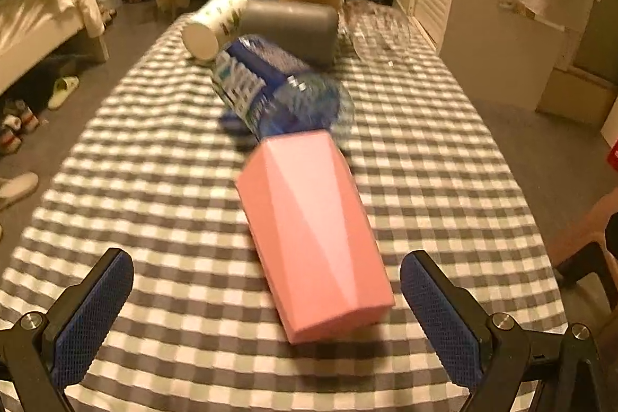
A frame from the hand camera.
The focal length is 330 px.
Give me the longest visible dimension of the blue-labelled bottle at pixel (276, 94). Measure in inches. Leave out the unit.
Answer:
5
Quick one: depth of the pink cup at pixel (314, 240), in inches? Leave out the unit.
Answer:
5
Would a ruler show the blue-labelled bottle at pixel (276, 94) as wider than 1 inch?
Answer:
Yes.
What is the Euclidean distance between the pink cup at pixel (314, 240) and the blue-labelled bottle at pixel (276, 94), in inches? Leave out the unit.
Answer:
4
